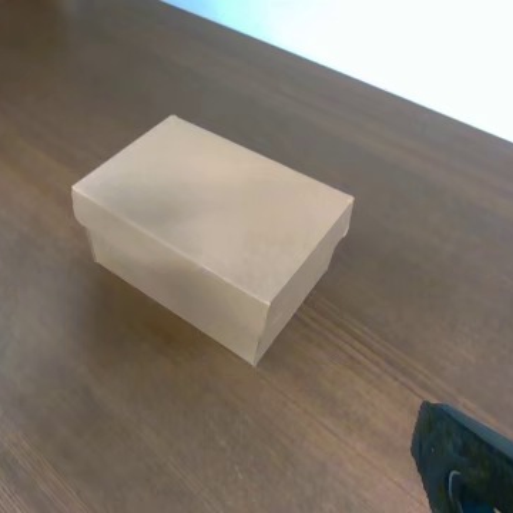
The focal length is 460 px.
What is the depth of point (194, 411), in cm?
37.3
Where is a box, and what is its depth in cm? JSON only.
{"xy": [217, 228], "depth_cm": 36.2}
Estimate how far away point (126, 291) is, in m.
0.448
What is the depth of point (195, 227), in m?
0.363
